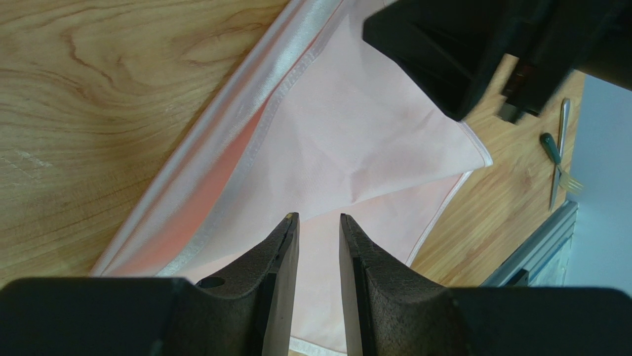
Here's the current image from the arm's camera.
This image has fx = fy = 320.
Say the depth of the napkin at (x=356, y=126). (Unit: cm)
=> 23 centimeters.
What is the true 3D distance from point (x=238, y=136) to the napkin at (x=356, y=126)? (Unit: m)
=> Just about 0.09 meters.
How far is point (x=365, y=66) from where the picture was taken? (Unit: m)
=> 0.22 meters from the camera.
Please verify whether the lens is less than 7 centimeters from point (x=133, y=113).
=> nope
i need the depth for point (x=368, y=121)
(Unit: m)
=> It's 0.24 meters away.
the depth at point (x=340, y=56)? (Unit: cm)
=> Roughly 21 centimeters.
